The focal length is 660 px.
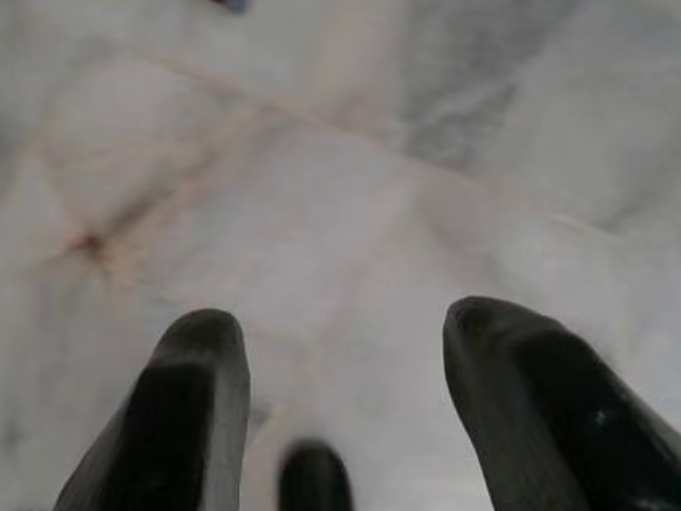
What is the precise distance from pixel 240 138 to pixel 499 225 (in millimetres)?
293

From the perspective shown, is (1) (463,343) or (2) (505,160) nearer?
(1) (463,343)

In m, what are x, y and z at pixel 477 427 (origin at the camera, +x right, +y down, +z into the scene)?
(0.018, 0.023, 0.090)

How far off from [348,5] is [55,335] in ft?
1.66

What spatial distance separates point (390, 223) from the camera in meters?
0.70

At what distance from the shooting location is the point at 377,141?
719 mm

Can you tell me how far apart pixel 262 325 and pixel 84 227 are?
235 millimetres

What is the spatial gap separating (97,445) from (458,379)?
0.168 feet

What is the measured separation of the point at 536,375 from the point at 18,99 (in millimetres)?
853

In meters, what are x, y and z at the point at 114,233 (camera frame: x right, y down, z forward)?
(-0.250, -0.024, 0.711)

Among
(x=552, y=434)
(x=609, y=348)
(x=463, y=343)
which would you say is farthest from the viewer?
(x=609, y=348)

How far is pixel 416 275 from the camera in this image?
0.68 meters

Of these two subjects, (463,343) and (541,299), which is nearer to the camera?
(463,343)

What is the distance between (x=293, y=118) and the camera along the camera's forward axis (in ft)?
2.40

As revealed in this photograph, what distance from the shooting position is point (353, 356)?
2.200ft

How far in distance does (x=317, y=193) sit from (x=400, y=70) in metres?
0.17

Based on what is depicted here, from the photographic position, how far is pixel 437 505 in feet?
2.10

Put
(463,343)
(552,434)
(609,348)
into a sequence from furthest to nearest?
(609,348) > (463,343) > (552,434)

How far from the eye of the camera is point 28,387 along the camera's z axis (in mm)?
676

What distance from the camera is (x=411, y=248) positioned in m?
0.69

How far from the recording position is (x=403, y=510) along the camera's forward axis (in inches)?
25.15

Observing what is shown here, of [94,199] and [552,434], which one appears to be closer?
[552,434]

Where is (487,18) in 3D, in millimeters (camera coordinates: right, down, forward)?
(169, -274, 780)
